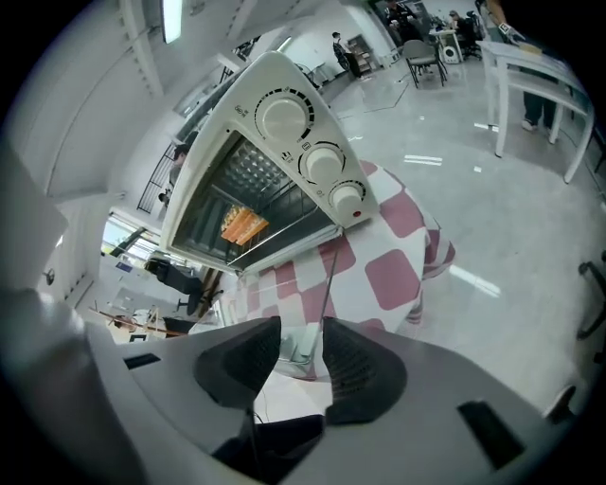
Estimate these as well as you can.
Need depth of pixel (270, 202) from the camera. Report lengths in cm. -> 44.8 centimeters
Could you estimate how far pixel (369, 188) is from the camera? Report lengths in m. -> 0.183 meters
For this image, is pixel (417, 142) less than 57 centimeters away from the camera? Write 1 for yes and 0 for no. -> 0
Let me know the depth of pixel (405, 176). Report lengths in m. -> 1.014 meters
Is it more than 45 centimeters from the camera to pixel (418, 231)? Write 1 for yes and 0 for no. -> 0
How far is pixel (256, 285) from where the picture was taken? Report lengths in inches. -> 15.7 inches
